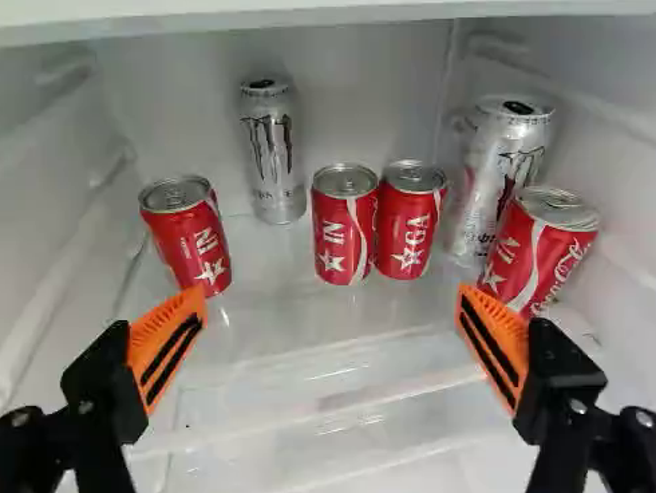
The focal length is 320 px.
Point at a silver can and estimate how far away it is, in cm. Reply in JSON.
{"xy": [268, 106], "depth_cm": 30.0}
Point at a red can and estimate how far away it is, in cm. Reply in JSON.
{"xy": [548, 229], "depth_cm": 21.8}
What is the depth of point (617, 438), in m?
0.10
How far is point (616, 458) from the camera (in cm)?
10.1
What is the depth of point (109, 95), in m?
0.32
